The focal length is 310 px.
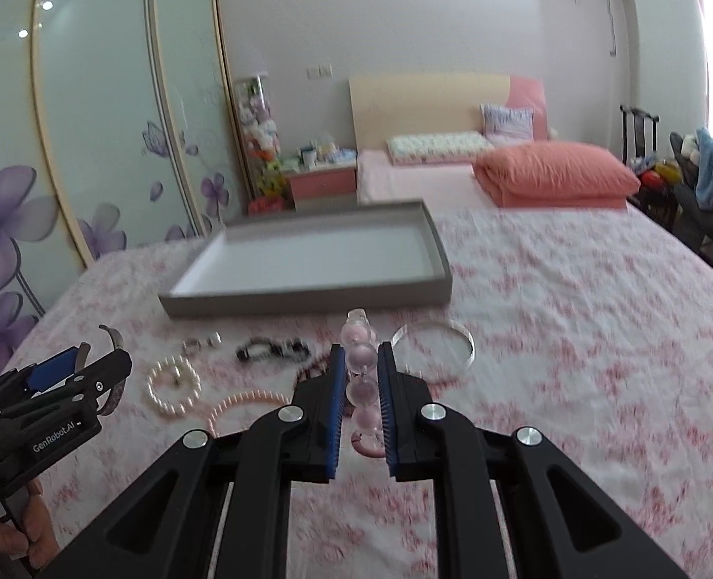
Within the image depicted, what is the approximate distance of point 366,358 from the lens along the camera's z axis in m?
0.121

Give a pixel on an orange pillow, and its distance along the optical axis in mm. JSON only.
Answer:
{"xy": [555, 173], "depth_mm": 972}

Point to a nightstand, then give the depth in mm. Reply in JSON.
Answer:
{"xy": [322, 183], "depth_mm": 1955}

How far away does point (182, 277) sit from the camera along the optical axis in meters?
0.367

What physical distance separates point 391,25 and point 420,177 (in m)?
1.241

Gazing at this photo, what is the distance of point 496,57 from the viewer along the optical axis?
165.7 centimetres

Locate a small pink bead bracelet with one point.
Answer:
(245, 399)

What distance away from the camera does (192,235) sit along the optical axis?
155.3 centimetres

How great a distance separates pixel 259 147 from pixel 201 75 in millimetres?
681

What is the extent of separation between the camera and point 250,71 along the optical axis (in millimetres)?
1775

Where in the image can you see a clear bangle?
(433, 353)

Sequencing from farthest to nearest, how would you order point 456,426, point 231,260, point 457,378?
1. point 231,260
2. point 457,378
3. point 456,426

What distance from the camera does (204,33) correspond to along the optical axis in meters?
1.379

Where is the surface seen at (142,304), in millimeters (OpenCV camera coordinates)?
(-302, 25, 367)

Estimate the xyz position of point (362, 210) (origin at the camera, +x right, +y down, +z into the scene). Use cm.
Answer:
(0.9, -11.8, 45.9)

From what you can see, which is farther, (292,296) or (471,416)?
(292,296)

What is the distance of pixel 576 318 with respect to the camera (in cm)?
25.3

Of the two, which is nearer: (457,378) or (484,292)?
(457,378)

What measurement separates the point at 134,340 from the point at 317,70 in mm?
2190

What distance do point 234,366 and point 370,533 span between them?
187 mm

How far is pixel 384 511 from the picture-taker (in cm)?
15.3
